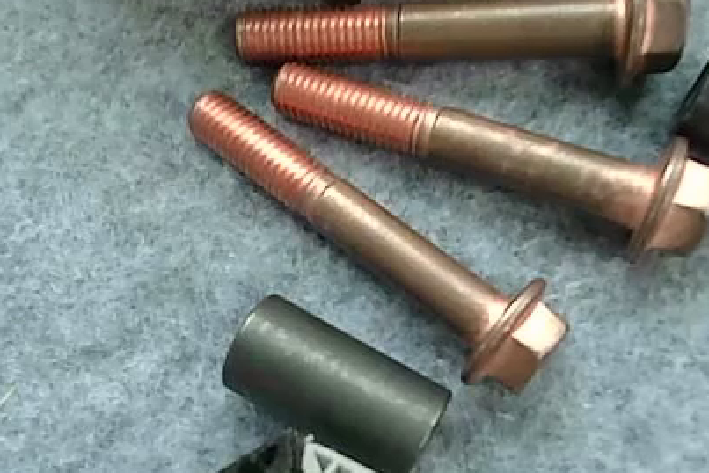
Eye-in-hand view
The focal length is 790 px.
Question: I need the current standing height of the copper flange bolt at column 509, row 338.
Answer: approximately 2 cm

